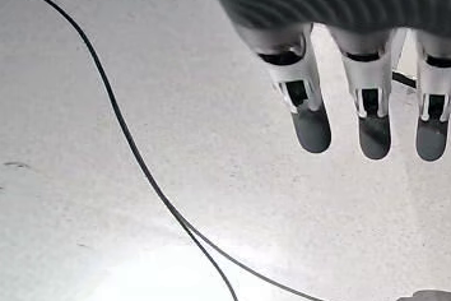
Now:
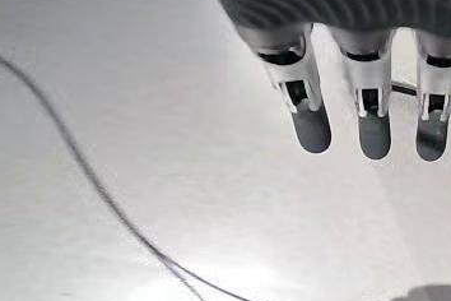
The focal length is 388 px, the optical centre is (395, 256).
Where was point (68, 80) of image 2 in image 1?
[118, 39]
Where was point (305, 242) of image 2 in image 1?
[324, 231]
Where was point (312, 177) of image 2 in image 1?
[341, 169]
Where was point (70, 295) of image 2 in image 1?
[88, 248]
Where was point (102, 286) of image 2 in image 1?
[121, 244]
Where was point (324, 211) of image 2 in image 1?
[347, 202]
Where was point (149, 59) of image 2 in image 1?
[200, 30]
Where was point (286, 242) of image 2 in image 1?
[306, 228]
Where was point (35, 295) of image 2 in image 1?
[53, 242]
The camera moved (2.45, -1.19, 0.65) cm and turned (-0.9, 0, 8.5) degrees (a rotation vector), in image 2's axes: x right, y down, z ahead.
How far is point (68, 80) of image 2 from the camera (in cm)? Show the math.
Match in image 1: (118, 39)
Lens distortion: too large to triangulate
Estimated depth ≈ 63.7 cm
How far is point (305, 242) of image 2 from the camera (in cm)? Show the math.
Match in image 1: (324, 231)
Lens distortion: small
Corrected for the turn = (324, 231) rotated by (0.9, 0, -8.5) degrees = (321, 236)
Parallax in x = 321 - 305 = 16 px
Pixels from centre = 321 - 395 = -74 px
Depth = (focal length · move right - pixels from centre · move ahead) / parallax = (388 · 2.45 - (-74) · 0.65) / 16 = (950.6 - (-48.1)) / 16 = 998.7 / 16 = 62.4 cm
